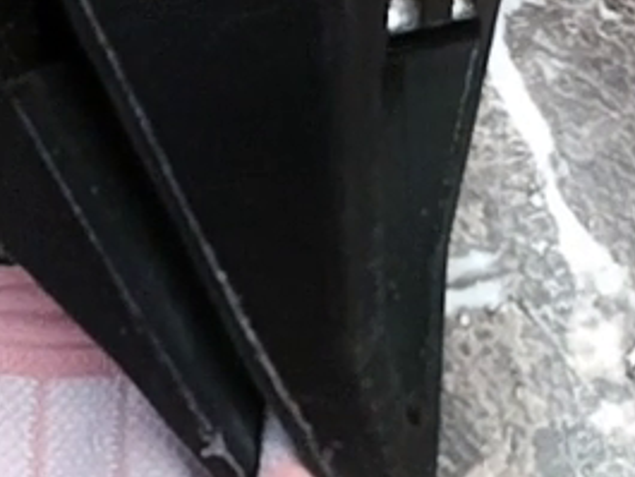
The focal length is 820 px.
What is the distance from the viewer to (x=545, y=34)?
143mm

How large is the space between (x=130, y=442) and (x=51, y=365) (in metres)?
0.017

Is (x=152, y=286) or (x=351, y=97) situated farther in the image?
(x=152, y=286)

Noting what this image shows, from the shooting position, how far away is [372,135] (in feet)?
0.210

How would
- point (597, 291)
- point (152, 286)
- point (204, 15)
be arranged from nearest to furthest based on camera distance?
point (204, 15)
point (152, 286)
point (597, 291)

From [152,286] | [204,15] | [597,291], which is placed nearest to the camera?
[204,15]

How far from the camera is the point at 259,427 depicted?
0.094 m

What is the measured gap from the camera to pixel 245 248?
0.071 metres

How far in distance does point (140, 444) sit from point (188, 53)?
2.66 inches

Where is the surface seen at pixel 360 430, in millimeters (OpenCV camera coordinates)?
(4, 20, 83)

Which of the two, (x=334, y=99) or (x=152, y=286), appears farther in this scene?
(x=152, y=286)

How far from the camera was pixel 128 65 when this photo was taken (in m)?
0.063

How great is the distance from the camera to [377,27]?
60 mm

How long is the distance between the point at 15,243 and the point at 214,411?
0.093ft

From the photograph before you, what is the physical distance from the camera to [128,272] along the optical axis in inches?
3.18

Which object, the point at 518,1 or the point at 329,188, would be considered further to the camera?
the point at 518,1

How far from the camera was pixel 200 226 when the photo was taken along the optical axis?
0.070 metres

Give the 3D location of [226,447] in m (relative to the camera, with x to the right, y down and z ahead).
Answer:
(-0.010, 0.024, 0.091)

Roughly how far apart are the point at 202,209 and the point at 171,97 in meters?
0.011

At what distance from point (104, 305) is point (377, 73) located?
3.8 cm

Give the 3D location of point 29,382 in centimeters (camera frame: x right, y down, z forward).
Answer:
(-4.2, 2.1, 11.4)

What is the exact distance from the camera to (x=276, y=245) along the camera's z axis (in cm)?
7.0
